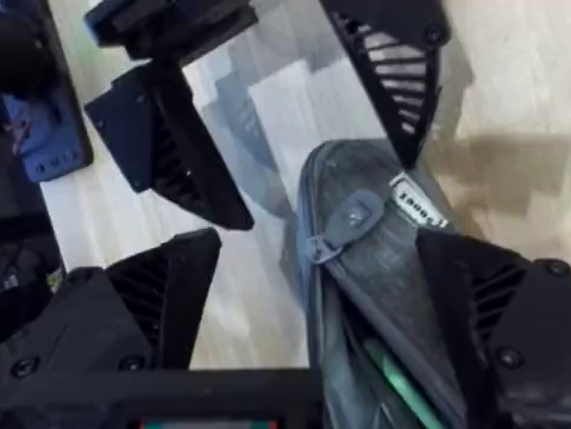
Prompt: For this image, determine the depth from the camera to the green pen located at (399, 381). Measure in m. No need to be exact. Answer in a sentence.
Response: The depth is 0.26 metres.

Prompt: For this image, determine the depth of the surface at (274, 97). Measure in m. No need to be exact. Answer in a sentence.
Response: The depth is 0.30 metres.

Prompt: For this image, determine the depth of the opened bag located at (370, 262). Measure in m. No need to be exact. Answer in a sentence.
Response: The depth is 0.20 metres.

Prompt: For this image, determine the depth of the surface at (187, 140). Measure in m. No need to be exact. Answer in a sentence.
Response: The depth is 0.23 metres.

